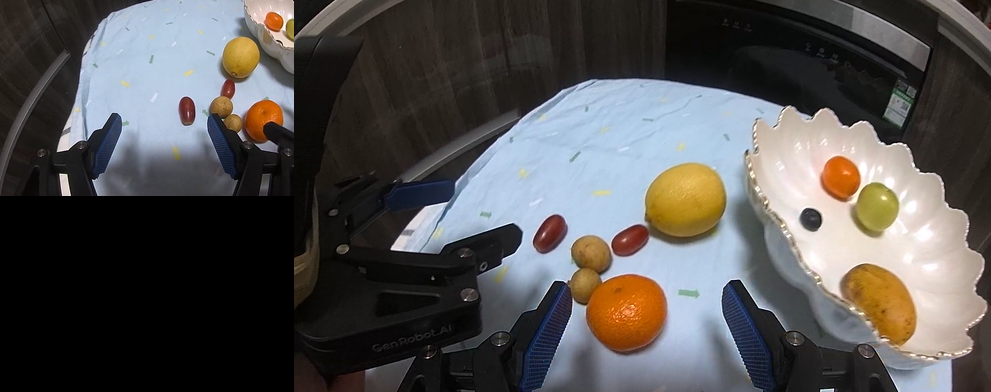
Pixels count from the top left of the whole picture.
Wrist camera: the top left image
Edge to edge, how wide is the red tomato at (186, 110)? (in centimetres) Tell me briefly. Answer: 1.9 cm or so.
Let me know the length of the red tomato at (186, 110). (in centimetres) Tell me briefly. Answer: around 3.4 cm
